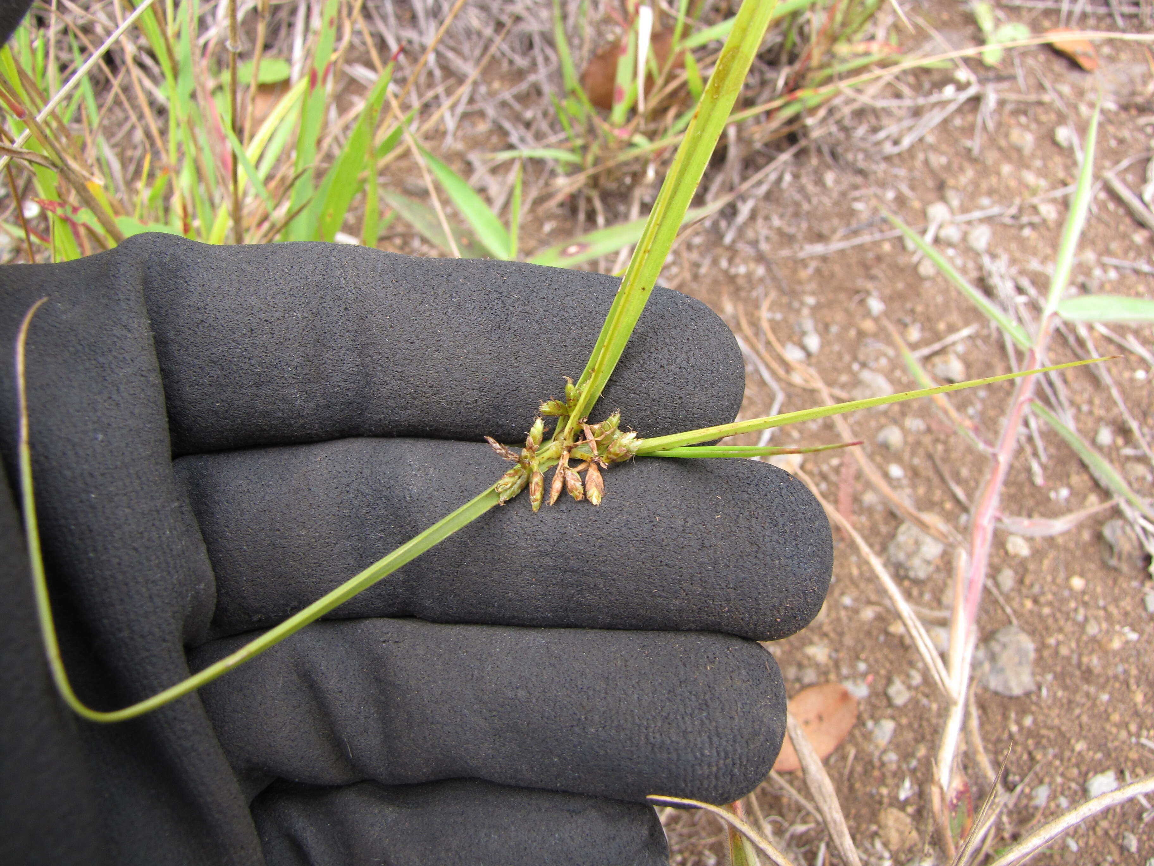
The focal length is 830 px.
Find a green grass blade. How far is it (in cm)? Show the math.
Position in the image: (826, 410)
Edge pixels: (636, 452), (1103, 358)
Size in pixels = √((1103 - 636)² + (452 - 358)²) = 476 px
Real size ≈ 5.6 cm
Depth = focal length × real size / size in pixels = 830 × 5.6 / 476 = 9.8 cm
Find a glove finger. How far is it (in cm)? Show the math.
Position in the image: (508, 550)
Edge pixels: (199, 517), (831, 559)
Size in pixels = √((831 - 199)² + (559 - 517)²) = 633 px
Real size ≈ 8.0 cm
Depth = focal length × real size / size in pixels = 830 × 8.0 / 633 = 10.5 cm
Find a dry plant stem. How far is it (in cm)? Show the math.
Position in the image: (891, 593)
Edge pixels: (801, 470), (956, 701)
Size in pixels = √((956 - 801)² + (701 - 470)²) = 278 px
Real size ≈ 4.1 cm
Depth = focal length × real size / size in pixels = 830 × 4.1 / 278 = 12.2 cm
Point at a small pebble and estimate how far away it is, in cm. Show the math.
Position in the image: (1006, 663)
Edge pixels: (1004, 627), (1010, 696)
Size in pixels = √((1010 - 1004)² + (696 - 627)²) = 69 px
Real size ≈ 1.2 cm
Depth = focal length × real size / size in pixels = 830 × 1.2 / 69 = 14.4 cm
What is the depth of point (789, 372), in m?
0.170
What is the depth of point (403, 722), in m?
0.103
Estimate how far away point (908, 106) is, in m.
0.194
